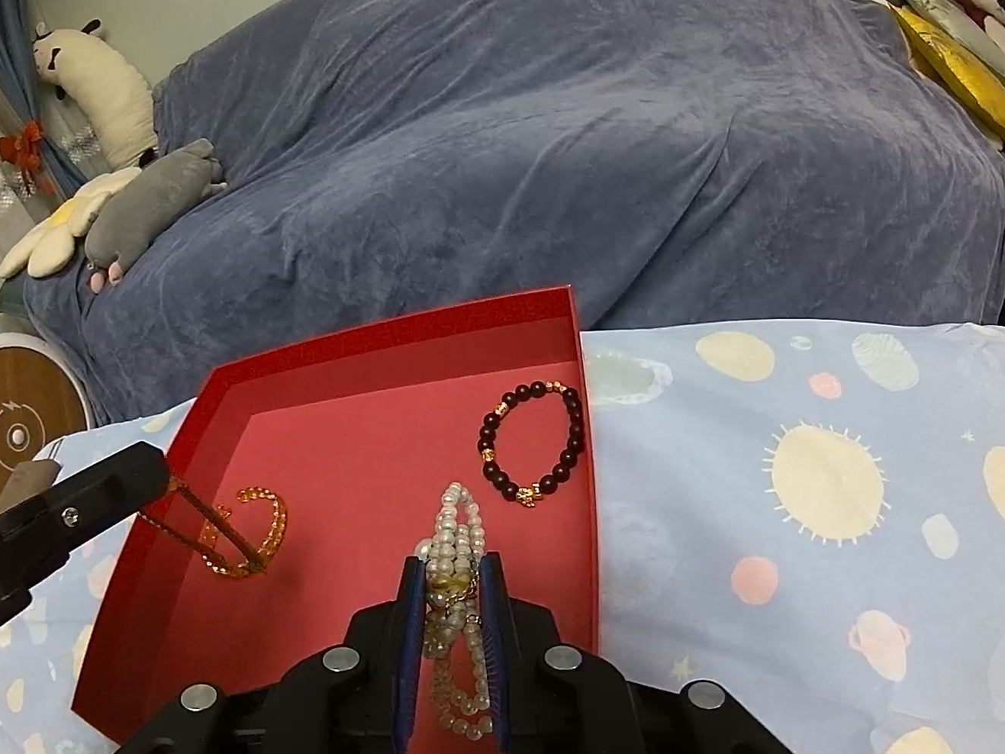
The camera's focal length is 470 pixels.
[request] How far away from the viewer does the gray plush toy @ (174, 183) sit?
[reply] 88.6cm
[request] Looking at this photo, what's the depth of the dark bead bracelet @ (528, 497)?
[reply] 20.4cm
